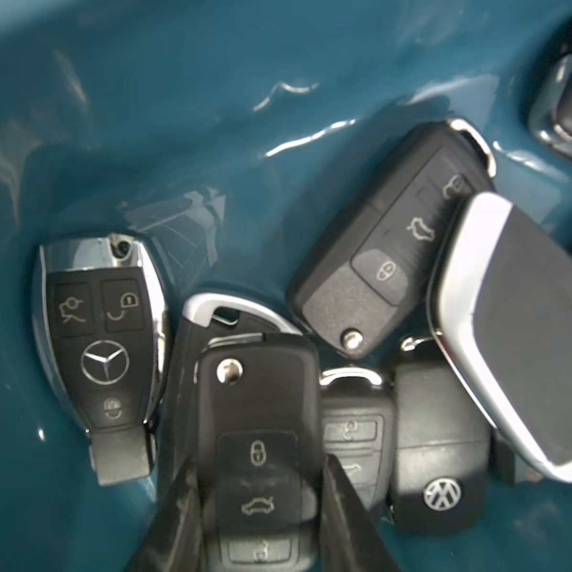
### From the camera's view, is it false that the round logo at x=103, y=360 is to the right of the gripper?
yes

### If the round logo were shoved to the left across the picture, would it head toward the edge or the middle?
the edge

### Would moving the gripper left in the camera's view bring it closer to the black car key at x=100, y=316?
yes

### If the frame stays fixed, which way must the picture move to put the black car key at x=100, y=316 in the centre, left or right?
right

